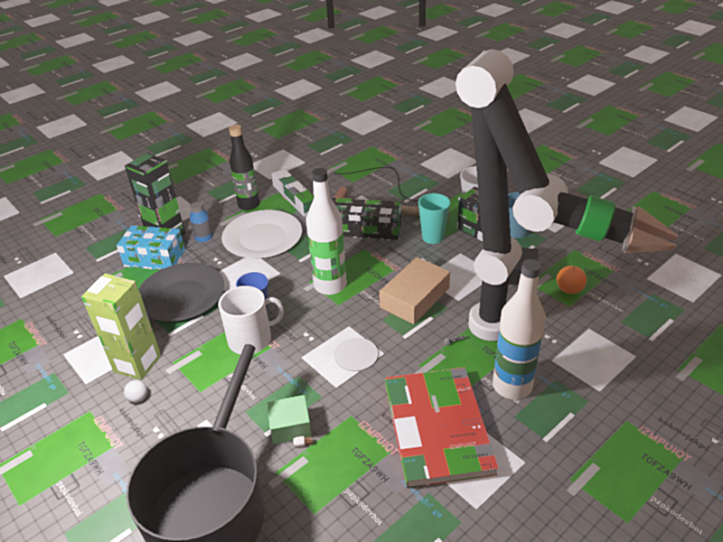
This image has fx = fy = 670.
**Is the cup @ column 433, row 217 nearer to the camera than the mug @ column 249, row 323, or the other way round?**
the mug

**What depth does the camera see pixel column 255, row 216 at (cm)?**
175 cm

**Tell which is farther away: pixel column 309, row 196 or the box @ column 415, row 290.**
pixel column 309, row 196

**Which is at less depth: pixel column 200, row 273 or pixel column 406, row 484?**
pixel column 406, row 484

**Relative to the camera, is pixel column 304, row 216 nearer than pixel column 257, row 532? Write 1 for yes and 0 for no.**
0

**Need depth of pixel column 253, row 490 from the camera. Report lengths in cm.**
102 cm

